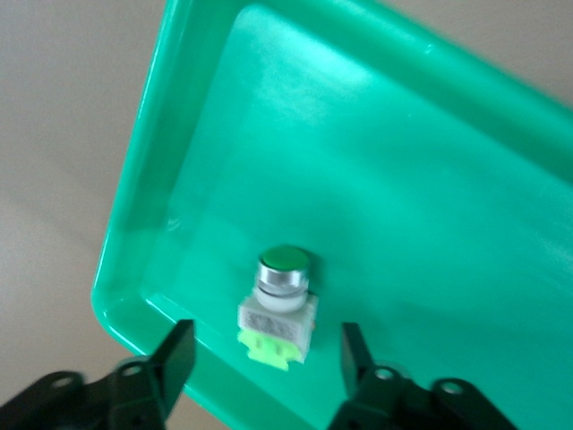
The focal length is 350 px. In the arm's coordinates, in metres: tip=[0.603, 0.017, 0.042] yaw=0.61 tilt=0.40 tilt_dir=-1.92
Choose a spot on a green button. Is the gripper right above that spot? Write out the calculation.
Green button: at (278, 308)
Spot straight below the gripper: (283, 324)
Offset right in the picture ≈ -0.003 m
Offset up in the picture ≈ 0.008 m
Picture right, in the arm's axes = (cos(yaw), sin(yaw)) = (cos(0.61), sin(0.61)) = (0.820, 0.573)
Picture up, in the arm's axes = (-sin(yaw), cos(yaw)) = (-0.573, 0.820)
Move = offset right × picture right + offset up × picture up = -0.003 × (0.820, 0.573) + 0.008 × (-0.573, 0.820) = (-0.007, 0.005) m
Goal = tip + move = (0.603, 0.017) + (-0.007, 0.005) = (0.596, 0.022) m
Length of the move = √((-0.007)² + 0.005²) = 0.009 m
Lined up (within 0.02 m)? 0.009 < 0.02, so yes
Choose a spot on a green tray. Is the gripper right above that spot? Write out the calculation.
Green tray: at (403, 178)
Spot straight below the gripper: (283, 324)
Offset right in the picture ≈ 0.054 m
Offset up in the picture ≈ 0.076 m
Picture right, in the arm's axes = (cos(yaw), sin(yaw)) = (cos(0.61), sin(0.61)) = (0.820, 0.573)
Picture up, in the arm's axes = (-sin(yaw), cos(yaw)) = (-0.573, 0.820)
Move = offset right × picture right + offset up × picture up = 0.054 × (0.820, 0.573) + 0.076 × (-0.573, 0.820) = (0.001, 0.093) m
Goal = tip + move = (0.603, 0.017) + (0.001, 0.093) = (0.604, 0.110) m
Length of the move = √(0.001² + 0.093²) = 0.093 m
Lined up (within 0.02 m)? 0.093 ≥ 0.02, so no
